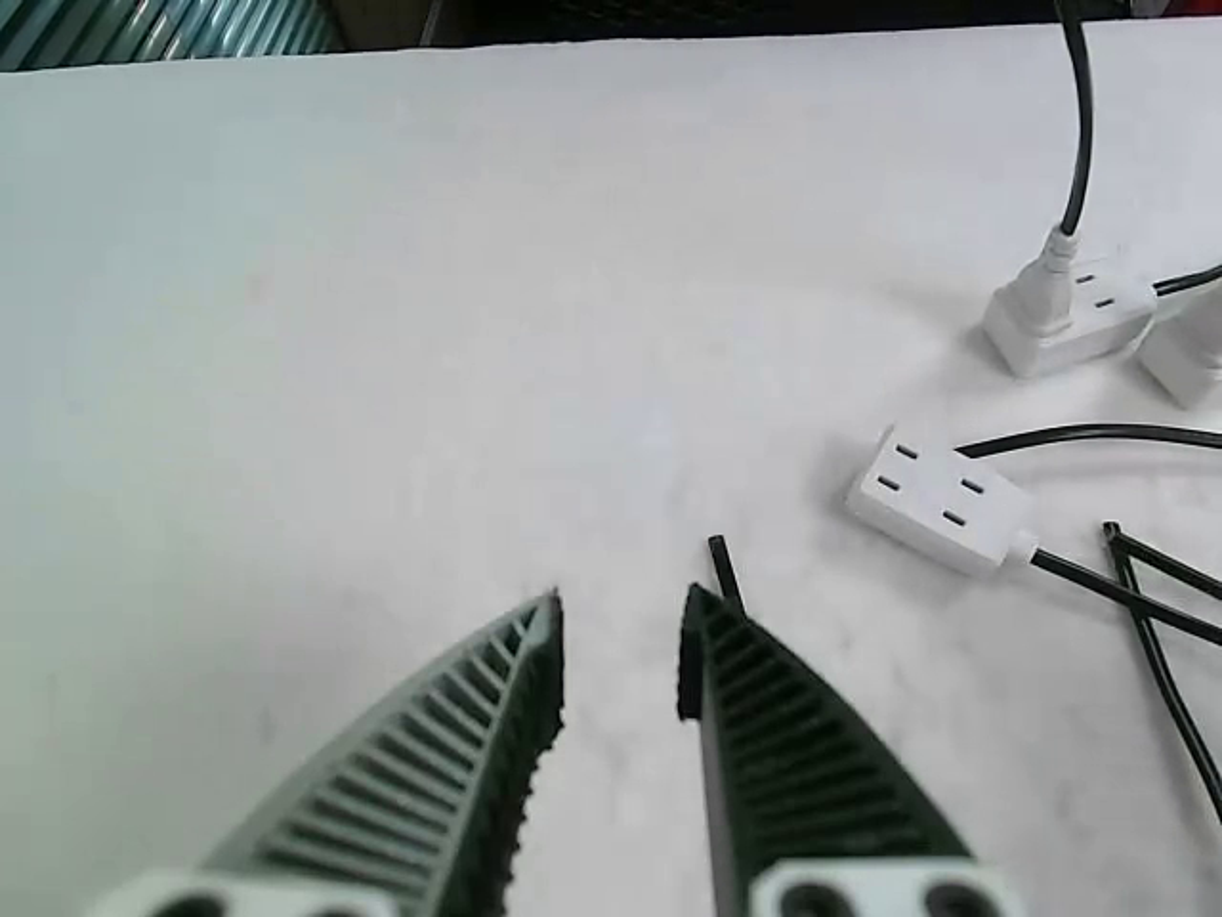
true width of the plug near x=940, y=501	1.1 inches
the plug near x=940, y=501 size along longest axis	2.1 inches
